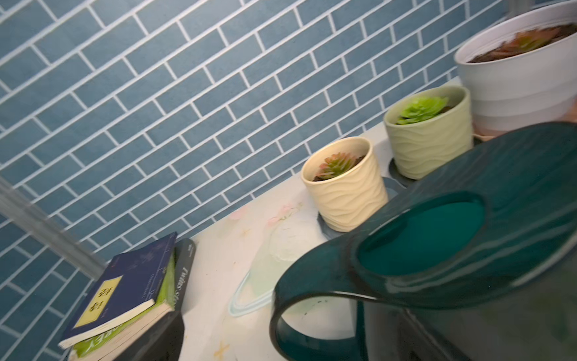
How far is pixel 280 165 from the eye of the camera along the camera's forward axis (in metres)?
0.578

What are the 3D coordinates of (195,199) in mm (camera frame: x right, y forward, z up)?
(-231, 552, -47)

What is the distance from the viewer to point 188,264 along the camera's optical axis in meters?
0.456

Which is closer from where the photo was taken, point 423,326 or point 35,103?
point 423,326

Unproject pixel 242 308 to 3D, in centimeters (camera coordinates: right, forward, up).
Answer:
(-6.7, 31.9, -17.5)

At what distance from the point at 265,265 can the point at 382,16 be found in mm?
561

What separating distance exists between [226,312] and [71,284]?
0.485 metres

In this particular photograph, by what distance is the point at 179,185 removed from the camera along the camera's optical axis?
53.0 cm

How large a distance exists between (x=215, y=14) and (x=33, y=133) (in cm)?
40.0

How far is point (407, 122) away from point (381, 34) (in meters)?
0.328

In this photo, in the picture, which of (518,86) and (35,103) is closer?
(518,86)

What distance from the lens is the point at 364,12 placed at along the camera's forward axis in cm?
50.1

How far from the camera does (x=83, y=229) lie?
50.6 centimetres

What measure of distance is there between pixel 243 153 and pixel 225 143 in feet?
0.156

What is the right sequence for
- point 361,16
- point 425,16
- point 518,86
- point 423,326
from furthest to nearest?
point 425,16 > point 361,16 > point 518,86 > point 423,326

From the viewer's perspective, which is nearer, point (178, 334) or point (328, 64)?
point (178, 334)

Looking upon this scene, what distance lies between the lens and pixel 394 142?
30.9 centimetres

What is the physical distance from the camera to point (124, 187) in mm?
500

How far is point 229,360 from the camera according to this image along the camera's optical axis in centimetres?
26.8

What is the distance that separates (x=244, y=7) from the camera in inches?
17.24

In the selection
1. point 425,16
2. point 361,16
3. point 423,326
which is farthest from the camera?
point 425,16

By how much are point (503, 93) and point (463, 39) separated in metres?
0.443

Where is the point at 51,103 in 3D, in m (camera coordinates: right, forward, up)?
(-0.437, 0.417, 0.134)
